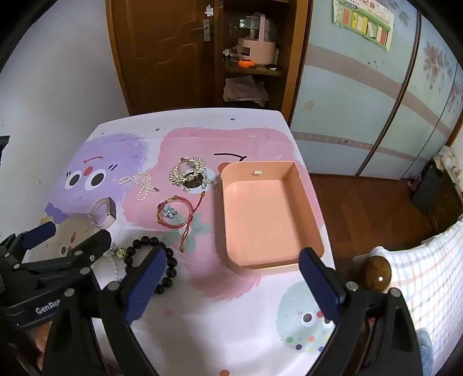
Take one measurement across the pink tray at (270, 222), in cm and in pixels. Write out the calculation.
Physical span: about 13.8 cm
Opposite edges: (224, 220), (313, 213)
Span in the image = sqrt((313 - 224)^2 + (220 - 213)^2) = 89 px
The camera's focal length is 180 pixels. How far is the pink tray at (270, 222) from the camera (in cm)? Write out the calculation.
Distance from the camera = focal length * physical span / span in the image = 180 * 13.8 / 89 = 27.9 cm
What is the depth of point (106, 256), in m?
0.23
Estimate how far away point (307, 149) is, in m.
1.06
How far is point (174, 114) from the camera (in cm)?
49.1
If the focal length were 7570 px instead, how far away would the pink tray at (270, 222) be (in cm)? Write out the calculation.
Distance from the camera = focal length * physical span / span in the image = 7570 * 13.8 / 89 = 1173.8 cm
